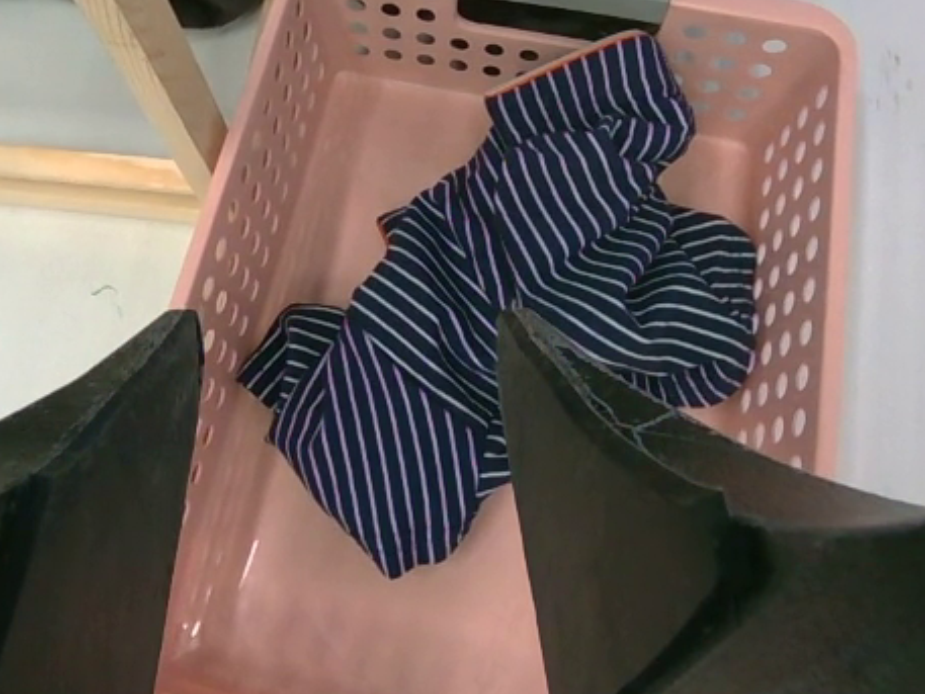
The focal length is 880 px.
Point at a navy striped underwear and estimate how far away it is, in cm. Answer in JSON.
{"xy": [545, 231], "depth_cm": 29.9}
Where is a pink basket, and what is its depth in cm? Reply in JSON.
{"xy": [296, 628], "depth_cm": 32.5}
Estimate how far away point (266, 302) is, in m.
0.363
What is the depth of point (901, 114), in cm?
38.4
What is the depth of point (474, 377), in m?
0.318
